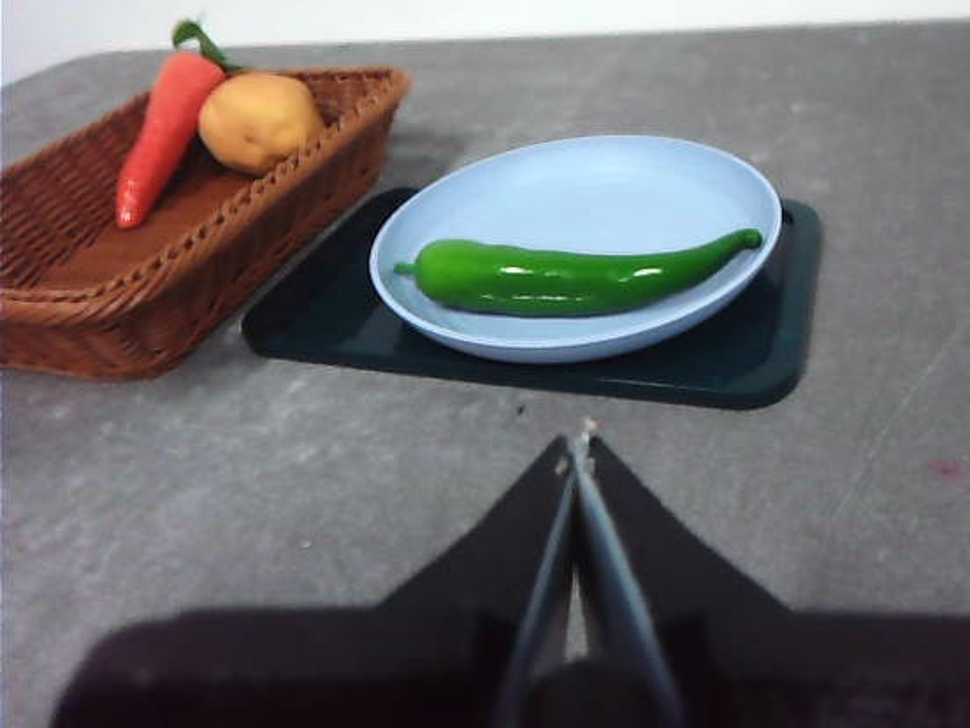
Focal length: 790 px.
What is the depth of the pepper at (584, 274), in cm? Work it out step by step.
Physical span: about 13.8 cm
Opposite edges: (417, 281), (718, 270)
Span in pixels = sqrt((718 - 417)^2 + (281 - 270)^2) = 301 px
Depth = focal length * physical span / span in pixels = 790 * 13.8 / 301 = 36.2 cm
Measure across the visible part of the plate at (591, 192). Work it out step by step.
Physical span: about 19.0 cm
Opposite edges: (370, 278), (781, 220)
Span in pixels = sqrt((781 - 370)^2 + (278 - 220)^2) = 415 px
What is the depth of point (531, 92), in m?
0.642
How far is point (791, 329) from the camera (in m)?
0.339
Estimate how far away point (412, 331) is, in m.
0.375
